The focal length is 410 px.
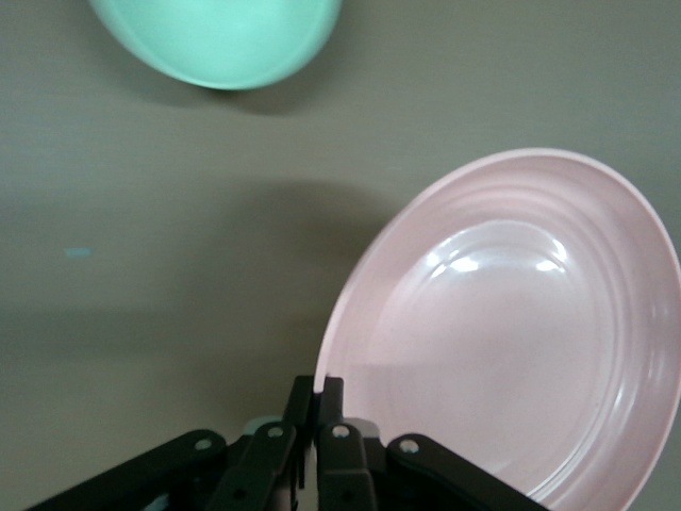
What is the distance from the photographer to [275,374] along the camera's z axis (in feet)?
1.072

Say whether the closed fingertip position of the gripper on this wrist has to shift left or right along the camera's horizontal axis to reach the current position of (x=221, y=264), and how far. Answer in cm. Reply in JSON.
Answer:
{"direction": "left", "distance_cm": 8.0}

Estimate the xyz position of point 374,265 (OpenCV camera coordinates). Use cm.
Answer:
(1.2, 0.2, 16.5)

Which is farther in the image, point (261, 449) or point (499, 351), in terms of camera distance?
point (499, 351)

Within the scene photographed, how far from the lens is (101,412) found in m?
0.305

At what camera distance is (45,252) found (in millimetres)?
281

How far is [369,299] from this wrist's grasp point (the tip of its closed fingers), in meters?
0.051

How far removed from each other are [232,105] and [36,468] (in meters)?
0.302

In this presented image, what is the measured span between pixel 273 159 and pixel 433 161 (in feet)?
0.409

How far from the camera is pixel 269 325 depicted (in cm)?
32.0

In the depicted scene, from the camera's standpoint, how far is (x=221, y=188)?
0.977ft

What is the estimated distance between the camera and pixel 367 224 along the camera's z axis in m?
0.323

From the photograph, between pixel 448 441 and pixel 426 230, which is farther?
pixel 448 441

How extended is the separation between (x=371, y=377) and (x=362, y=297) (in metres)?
0.040

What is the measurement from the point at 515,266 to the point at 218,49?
234 mm

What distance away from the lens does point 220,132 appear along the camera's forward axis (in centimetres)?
29.2

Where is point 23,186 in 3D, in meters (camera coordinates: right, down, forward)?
(-0.213, -0.049, 0.272)

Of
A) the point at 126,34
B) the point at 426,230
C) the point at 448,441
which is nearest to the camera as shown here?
the point at 426,230

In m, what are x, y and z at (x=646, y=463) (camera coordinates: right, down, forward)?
(0.151, 0.102, 0.204)

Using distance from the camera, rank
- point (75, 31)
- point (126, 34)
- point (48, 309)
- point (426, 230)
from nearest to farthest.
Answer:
1. point (426, 230)
2. point (126, 34)
3. point (75, 31)
4. point (48, 309)

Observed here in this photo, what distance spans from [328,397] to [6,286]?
0.265 metres

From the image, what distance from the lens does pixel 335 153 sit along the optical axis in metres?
0.310

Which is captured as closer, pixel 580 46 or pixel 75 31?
pixel 75 31

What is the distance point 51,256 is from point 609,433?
360 mm

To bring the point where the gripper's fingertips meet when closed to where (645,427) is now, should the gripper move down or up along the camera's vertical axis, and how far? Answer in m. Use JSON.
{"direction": "down", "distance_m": 0.023}

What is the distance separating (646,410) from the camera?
0.211 meters

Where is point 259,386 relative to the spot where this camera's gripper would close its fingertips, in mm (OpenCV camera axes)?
(-57, 38, 161)
